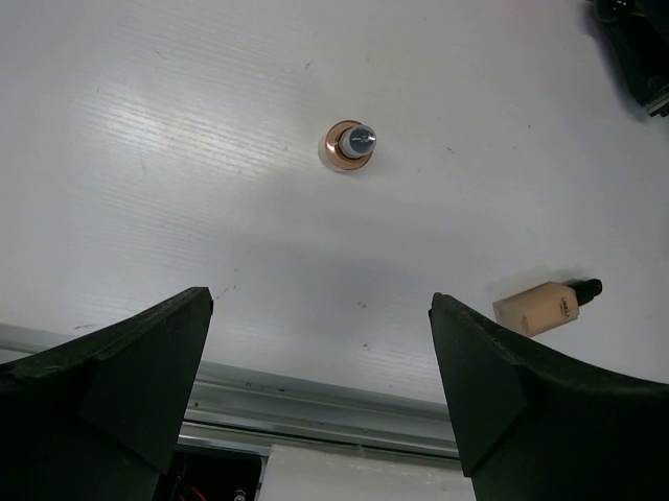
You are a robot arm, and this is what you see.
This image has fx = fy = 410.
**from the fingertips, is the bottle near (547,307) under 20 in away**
Yep.

